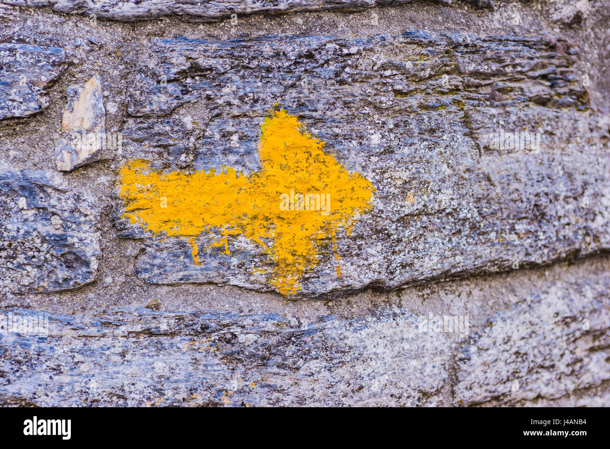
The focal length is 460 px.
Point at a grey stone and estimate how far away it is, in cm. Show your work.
Location: (81, 127)
Edges: (72, 169), (94, 76)
Size in pixels = √((94 − 72)² + (169 − 76)²) = 96 px
Actual size ≈ 7.4 cm
Distance from the camera = focal length × actual size / size in pixels = 460 × 7.4 / 96 = 35.5 cm
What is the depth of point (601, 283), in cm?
44.1
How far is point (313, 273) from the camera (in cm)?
37.8
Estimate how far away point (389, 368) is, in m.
0.384
